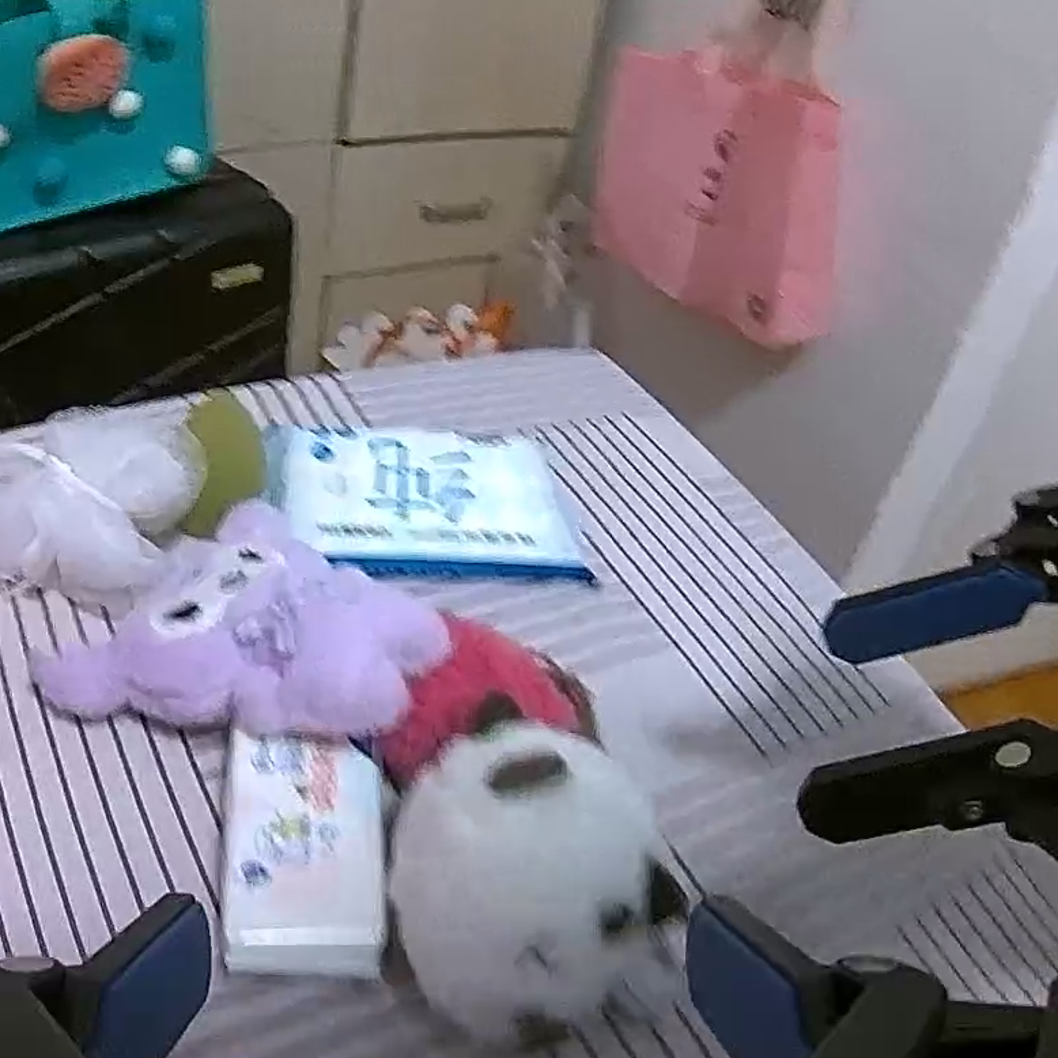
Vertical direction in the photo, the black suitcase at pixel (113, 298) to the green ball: down.
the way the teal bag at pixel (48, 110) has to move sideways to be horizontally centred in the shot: right.
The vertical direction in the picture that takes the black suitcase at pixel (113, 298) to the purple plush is down.
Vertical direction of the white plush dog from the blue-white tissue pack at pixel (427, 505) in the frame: down
